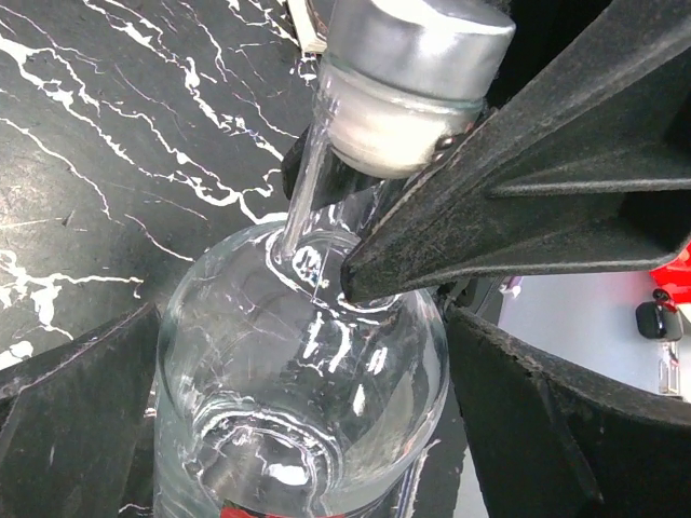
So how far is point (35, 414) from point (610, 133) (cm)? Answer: 12.3 centimetres
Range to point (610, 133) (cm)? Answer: 9.9 centimetres
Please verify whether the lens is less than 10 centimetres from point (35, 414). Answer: yes
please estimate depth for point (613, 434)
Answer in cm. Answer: 7.1 centimetres
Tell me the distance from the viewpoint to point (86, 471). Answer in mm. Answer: 97 millimetres
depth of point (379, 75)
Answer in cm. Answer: 8.1 centimetres
